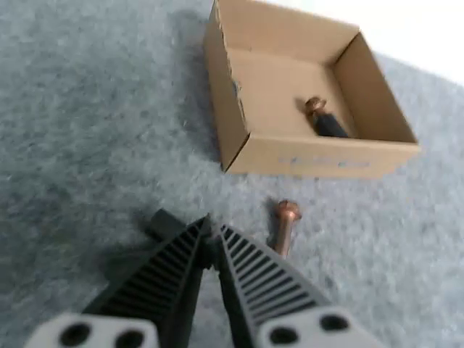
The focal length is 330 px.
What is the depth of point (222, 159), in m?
0.243
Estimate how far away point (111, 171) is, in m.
0.209
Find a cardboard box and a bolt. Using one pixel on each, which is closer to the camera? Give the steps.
Cardboard box: pixel (272, 56), depth ~ 33.3 cm
Bolt: pixel (287, 210), depth ~ 22.7 cm
Compare the depths: 22.7 < 33.3
Answer: bolt
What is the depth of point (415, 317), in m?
0.232
